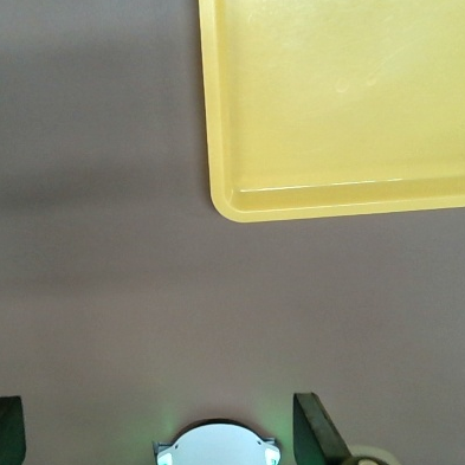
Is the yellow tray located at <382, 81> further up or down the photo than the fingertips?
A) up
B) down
A
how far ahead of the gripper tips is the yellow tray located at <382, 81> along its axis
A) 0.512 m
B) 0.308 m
B
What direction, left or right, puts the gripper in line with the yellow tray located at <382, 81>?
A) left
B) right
B
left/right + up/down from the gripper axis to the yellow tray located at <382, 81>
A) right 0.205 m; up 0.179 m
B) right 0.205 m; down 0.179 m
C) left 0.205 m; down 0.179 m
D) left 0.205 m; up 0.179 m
A
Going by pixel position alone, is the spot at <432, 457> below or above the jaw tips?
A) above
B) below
B
